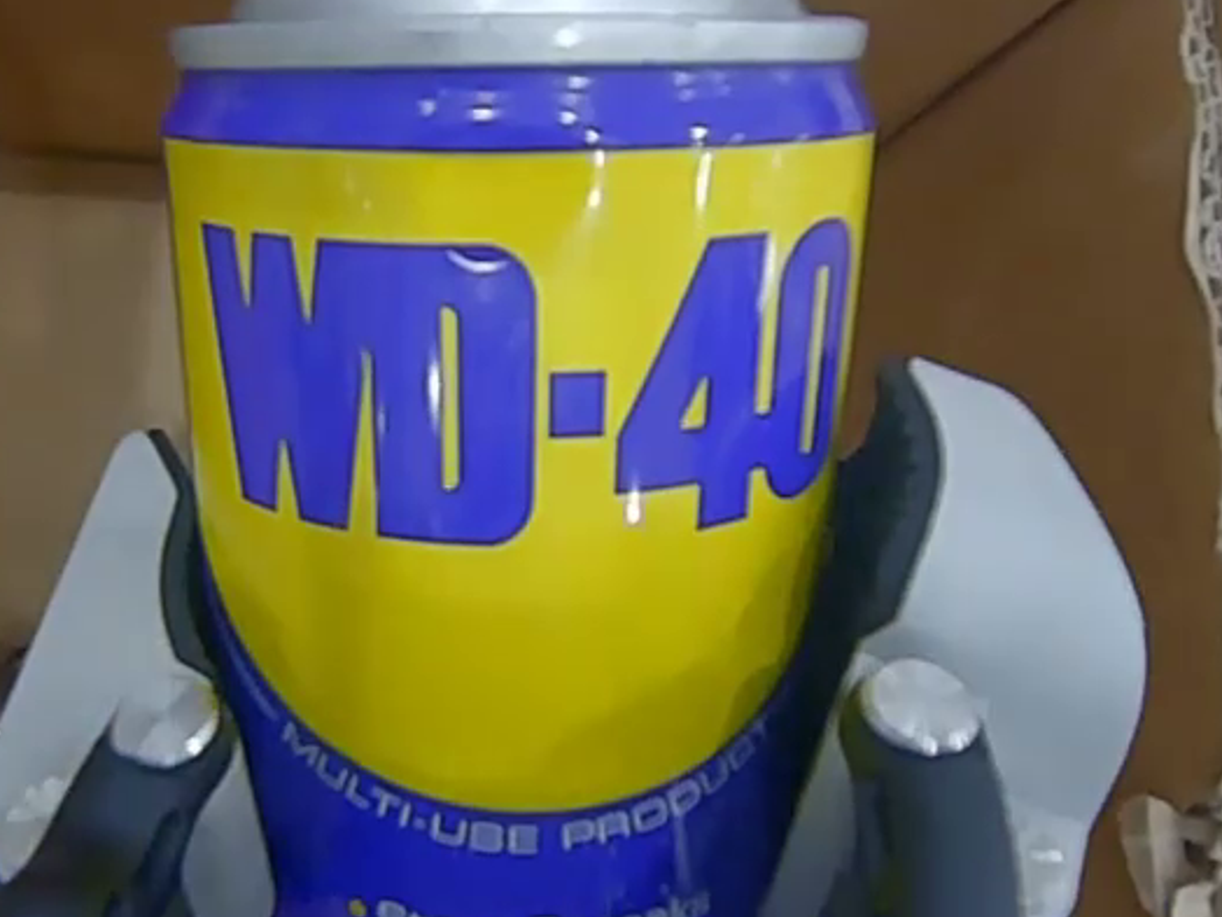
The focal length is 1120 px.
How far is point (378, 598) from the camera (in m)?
0.089
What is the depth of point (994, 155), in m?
0.218
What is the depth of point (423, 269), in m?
0.080
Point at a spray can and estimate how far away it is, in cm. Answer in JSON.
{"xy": [523, 155], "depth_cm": 7.7}
